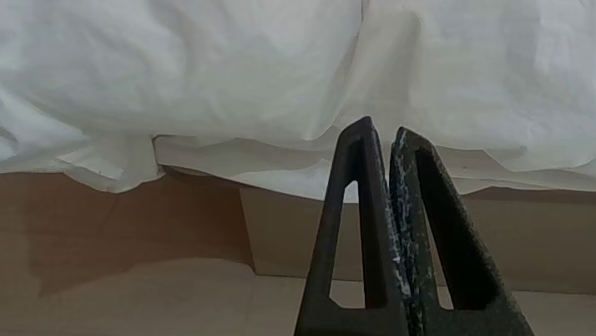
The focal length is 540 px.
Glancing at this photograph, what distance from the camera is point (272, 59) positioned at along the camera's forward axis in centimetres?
49.1

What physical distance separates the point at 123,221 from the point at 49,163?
1.738 feet

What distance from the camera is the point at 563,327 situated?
32.56 inches

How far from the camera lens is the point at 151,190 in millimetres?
1087

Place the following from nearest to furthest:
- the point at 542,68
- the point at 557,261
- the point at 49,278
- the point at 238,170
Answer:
1. the point at 542,68
2. the point at 238,170
3. the point at 557,261
4. the point at 49,278

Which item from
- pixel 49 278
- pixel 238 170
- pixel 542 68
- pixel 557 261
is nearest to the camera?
pixel 542 68

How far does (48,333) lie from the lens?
0.888 m

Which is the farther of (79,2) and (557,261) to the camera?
(557,261)

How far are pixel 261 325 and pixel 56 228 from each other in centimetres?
45.2

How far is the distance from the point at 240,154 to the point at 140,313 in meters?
0.408

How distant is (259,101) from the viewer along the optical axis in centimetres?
51.3

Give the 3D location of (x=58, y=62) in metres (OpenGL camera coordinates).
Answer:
(-0.200, 0.089, -0.472)

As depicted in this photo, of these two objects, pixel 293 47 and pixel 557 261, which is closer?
pixel 293 47

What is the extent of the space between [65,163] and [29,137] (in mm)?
59

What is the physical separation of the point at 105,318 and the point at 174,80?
55.8cm

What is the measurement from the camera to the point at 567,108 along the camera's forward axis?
17.64 inches

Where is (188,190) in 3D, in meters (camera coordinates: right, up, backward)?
(-0.211, -0.043, -1.076)

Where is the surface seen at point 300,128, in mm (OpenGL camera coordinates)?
(5, 41, -548)

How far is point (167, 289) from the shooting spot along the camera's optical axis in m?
0.928

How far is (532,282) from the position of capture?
34.04 inches

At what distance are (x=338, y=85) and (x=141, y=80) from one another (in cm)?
17.9

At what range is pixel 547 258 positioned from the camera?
2.661 ft
